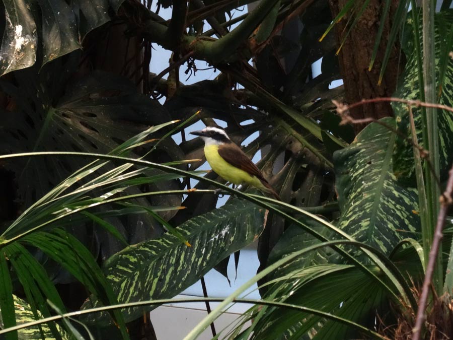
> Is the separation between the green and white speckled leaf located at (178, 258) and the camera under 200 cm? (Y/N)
Y.
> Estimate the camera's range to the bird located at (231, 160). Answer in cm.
Roughly 164.5 cm from the viewpoint.
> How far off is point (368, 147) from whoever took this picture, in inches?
Around 49.3 in.
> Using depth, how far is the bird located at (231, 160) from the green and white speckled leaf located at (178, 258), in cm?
Estimated: 39.0 cm.
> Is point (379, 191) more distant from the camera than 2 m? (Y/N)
N.
